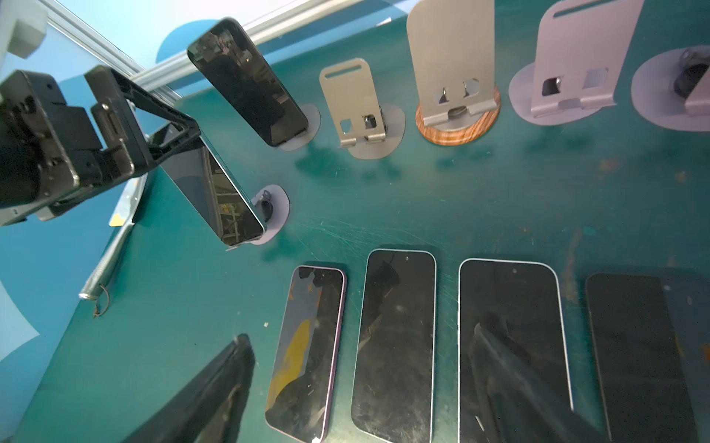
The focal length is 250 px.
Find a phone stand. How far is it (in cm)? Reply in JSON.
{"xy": [563, 86], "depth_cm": 21.5}
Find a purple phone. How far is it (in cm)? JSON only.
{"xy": [299, 399], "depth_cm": 24.5}
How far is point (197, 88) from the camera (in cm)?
63.6
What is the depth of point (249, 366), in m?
0.10
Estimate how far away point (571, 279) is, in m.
0.20
